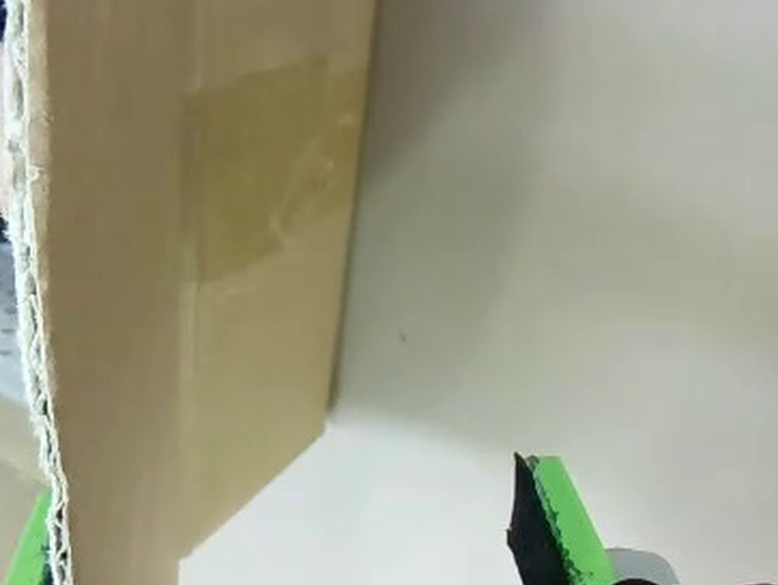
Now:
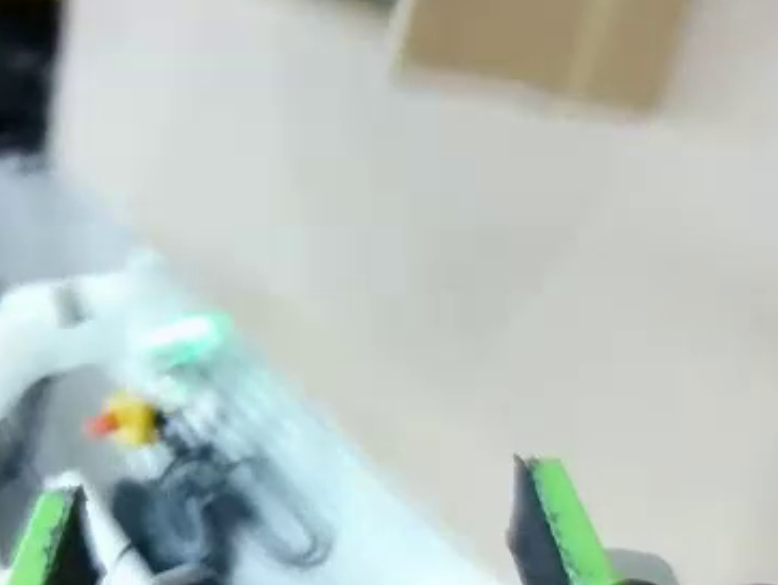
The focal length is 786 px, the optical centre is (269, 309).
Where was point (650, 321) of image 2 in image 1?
out of view
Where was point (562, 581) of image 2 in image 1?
on the gripper
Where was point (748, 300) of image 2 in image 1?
out of view
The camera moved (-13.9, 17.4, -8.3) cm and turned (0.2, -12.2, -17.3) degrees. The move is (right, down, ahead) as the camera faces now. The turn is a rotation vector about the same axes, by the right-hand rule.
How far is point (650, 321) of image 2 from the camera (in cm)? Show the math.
Same point in image 1: out of view, so can't triangulate
Estimated depth ~ 42.1 cm
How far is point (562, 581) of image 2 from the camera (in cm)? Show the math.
Same point in image 1: it moves with the camera, so can't triangulate
Estimated depth ~ 11.1 cm
